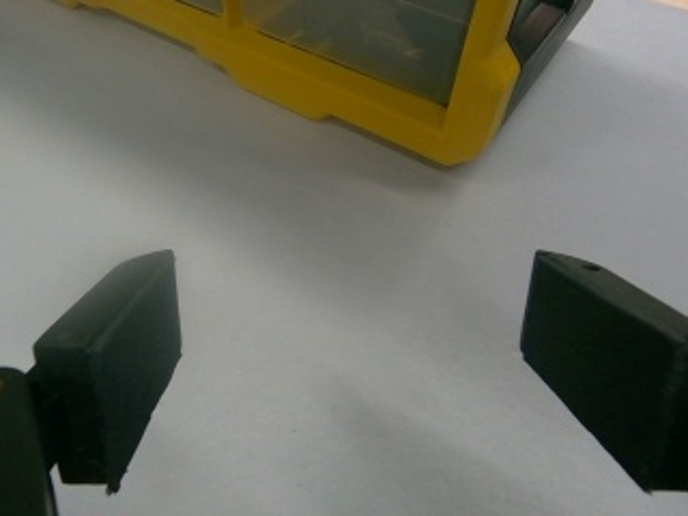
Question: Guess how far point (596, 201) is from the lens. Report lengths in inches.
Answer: About 8.1 in.

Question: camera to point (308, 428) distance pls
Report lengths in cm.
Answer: About 14.3 cm.

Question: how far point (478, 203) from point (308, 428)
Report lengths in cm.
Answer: About 11.7 cm.

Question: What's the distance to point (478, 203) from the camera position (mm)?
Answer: About 202 mm.

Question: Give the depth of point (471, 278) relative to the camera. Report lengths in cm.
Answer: About 17.9 cm.

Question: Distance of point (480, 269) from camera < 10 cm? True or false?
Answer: False.

